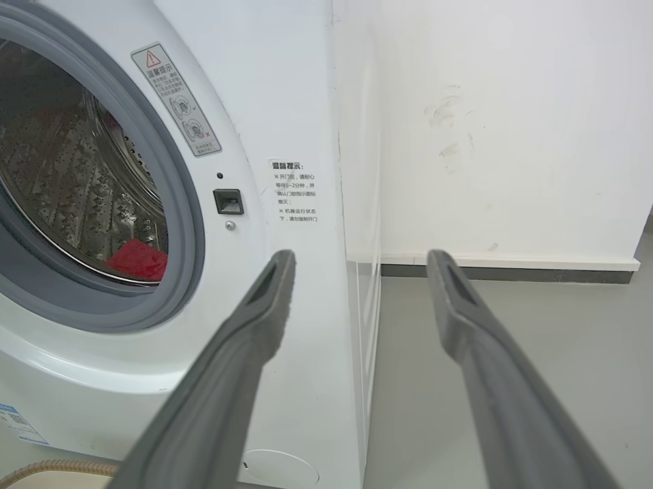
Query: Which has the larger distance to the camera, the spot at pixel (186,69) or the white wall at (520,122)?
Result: the white wall at (520,122)
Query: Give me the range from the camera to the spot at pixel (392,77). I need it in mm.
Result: 734 mm
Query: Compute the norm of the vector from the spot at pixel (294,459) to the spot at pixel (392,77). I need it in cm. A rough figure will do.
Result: 75 cm
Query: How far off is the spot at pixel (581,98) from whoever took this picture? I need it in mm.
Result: 659 mm
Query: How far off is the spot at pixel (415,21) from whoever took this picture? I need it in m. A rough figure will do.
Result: 0.67 m
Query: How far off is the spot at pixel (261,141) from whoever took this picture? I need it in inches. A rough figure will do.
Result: 9 in
